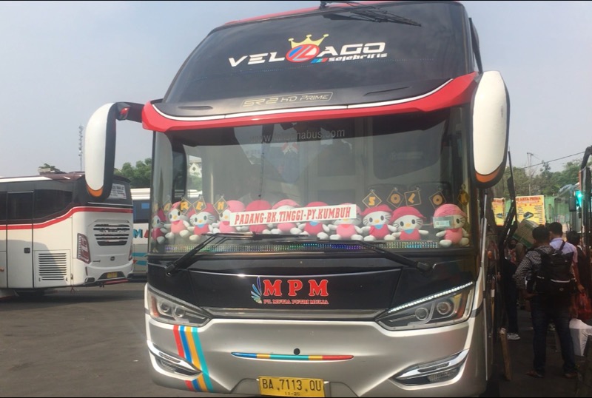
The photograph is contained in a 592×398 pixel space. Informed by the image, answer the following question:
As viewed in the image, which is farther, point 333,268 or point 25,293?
point 25,293

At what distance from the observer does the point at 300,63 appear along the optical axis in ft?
15.4

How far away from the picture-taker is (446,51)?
14.8 ft

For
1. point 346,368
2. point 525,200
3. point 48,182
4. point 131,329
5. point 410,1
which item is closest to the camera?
point 346,368

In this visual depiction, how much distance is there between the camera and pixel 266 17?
219 inches

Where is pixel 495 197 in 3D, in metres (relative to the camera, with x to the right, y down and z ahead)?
(2.73, -0.02, 8.12)

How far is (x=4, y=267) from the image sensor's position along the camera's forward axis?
47.6 ft

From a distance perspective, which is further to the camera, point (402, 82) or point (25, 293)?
point (25, 293)

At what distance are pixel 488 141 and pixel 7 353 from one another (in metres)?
7.38

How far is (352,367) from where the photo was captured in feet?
12.6

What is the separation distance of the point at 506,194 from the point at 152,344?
7.32 m

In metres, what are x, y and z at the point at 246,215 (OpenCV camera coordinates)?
(-0.35, 0.12, 4.25)

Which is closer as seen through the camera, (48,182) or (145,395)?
(145,395)

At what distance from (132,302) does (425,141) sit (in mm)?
11838

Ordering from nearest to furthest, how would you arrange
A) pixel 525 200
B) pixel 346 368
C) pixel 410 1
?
pixel 346 368
pixel 410 1
pixel 525 200

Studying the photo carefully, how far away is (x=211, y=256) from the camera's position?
165 inches

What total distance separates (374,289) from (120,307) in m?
10.7

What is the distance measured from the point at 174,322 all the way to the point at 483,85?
2.69 meters

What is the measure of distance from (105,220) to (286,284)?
11.7 m

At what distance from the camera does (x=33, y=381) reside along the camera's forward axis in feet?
21.7

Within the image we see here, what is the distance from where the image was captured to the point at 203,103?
14.7 ft

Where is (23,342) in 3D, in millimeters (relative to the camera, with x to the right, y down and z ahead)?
(-4210, 2211, 9156)

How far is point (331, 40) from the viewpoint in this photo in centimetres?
487
